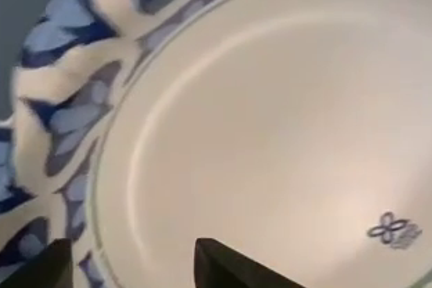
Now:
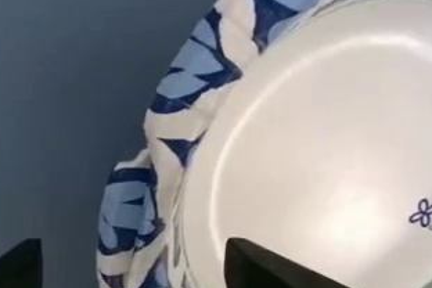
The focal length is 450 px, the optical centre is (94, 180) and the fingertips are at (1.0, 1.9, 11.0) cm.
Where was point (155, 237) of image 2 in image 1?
[16, 205]
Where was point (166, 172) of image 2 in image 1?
[27, 135]
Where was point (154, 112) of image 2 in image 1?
[18, 68]
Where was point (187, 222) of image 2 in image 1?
[101, 205]
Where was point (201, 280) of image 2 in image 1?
[117, 264]
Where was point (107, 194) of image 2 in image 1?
out of view
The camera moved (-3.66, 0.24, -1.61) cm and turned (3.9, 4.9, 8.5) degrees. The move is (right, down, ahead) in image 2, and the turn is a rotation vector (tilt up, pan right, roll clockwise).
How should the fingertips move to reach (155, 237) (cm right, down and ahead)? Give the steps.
Match in image 1: (16, 205)
Lens distortion: small
Without the rotation = (16, 205) rotated by (-3.9, -4.9, -8.5) degrees = (-18, 251)
Parallax in x = -18 - 155 = -173 px
Pixels from centre = -18 - 94 = -112 px
Depth = (focal length · move right - pixels from centre · move ahead) / parallax = (450 · (-3.66) - (-112) · (-1.61)) / (-173) = (-1647 - 180.32) / (-173) = -1827.32 / (-173) = 10.6 cm
Right of the camera = (x - centre x) · depth / focal length = (155 - 94) · 10.6 / 450 = 1.4 cm
Down from the camera = (y - centre y) · depth / focal length = (237 - 180) · 10.6 / 450 = 1.3 cm
Offset = (right, down, depth) - fingertips = (1.4, 1.3, 10.6) - (1.0, 1.9, 11.0) = (0.4, -0.6, -0.4) cm
Between the fingers? yes
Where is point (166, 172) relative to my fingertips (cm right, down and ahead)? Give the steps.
Match in image 1: (27, 135)
Lens distortion: small
Without the rotation = (27, 135) rotated by (-3.9, -4.9, -8.5) degrees = (-16, 179)
Parallax in x = -16 - 166 = -182 px
Pixels from centre = -16 - 94 = -110 px
Depth = (focal length · move right - pixels from centre · move ahead) / parallax = (450 · (-3.66) - (-110) · (-1.61)) / (-182) = (-1647 - 177.1) / (-182) = -1824.1 / (-182) = 10.0 cm
Right of the camera = (x - centre x) · depth / focal length = (166 - 94) · 10.0 / 450 = 1.6 cm
Down from the camera = (y - centre y) · depth / focal length = (172 - 180) · 10.0 / 450 = -0.2 cm
Offset = (right, down, depth) - fingertips = (1.6, -0.2, 10.0) - (1.0, 1.9, 11.0) = (0.6, -2.1, -1.0) cm
Between the fingers? no
